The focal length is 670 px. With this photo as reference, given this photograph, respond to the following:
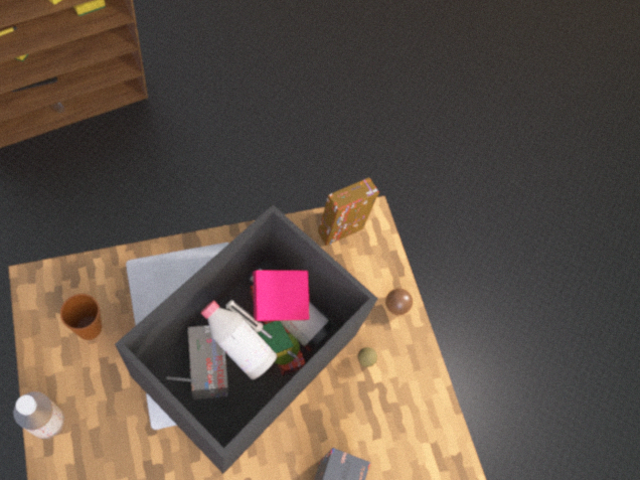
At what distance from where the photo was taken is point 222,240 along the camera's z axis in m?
1.44

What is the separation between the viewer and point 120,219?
221.9cm

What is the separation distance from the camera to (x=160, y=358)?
131.1cm

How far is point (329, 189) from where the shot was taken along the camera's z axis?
2.38 meters

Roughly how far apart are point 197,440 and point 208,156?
1388 millimetres

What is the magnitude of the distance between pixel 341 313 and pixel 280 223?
226mm

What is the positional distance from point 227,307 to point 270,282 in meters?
0.09

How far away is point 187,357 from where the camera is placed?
1.32m

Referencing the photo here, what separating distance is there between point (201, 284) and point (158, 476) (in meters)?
0.37

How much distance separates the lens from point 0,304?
6.695 feet

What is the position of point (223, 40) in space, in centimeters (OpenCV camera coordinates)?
(-37.8, -78.1, 260.4)

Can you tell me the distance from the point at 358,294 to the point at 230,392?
32.7 centimetres

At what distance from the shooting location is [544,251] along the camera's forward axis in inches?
93.94

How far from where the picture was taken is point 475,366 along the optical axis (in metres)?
2.17

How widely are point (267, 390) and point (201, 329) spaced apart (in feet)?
0.59

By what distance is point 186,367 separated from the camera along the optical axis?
1311mm

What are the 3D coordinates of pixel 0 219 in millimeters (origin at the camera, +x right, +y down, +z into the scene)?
(-1061, -67, 2160)

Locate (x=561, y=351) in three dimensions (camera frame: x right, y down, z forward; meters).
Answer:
(0.778, 0.362, 2.231)
